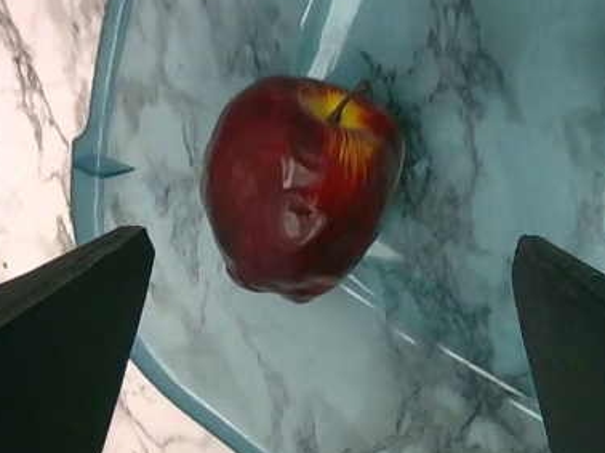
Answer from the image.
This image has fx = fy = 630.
Input: The bright red fruit: how wide?
Output: About 6.8 cm across.
Input: distance camera the bright red fruit
Output: About 21.1 cm.
